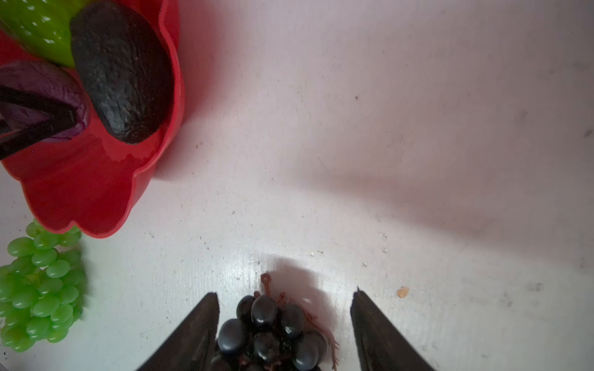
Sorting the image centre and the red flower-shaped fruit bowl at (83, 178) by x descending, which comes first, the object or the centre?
The centre.
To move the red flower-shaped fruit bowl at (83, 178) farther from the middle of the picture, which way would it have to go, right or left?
Left.
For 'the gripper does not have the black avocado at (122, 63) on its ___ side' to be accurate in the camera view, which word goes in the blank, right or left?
Right.
